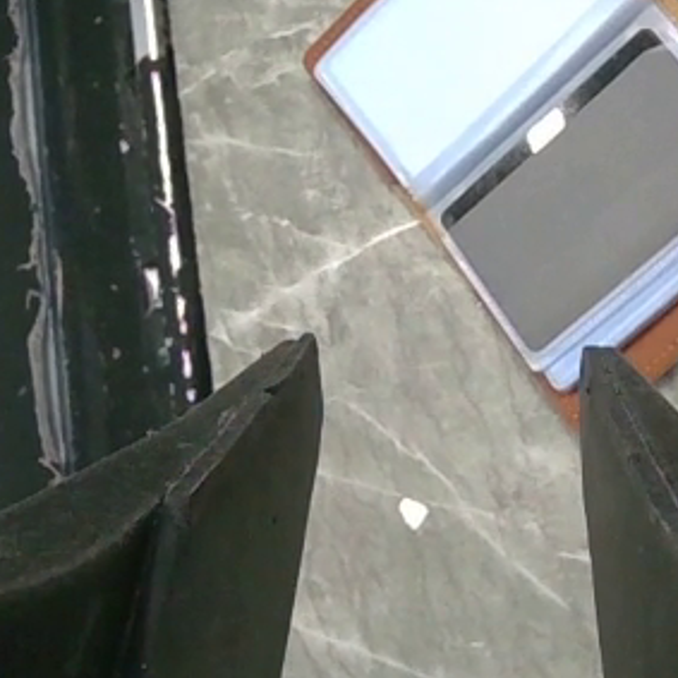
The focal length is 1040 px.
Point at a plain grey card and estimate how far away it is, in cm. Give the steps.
Location: (652, 156)
Opposite edges: (553, 140), (650, 256)
Span in pixels = √((650 − 553)² + (256 − 140)²) = 151 px
Actual span ≈ 4.5 cm
Depth = focal length × actual span ÷ span in pixels = 1040 × 4.5 ÷ 151 = 31.0 cm
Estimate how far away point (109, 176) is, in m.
0.398
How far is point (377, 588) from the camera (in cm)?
33.1
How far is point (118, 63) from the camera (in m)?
0.401
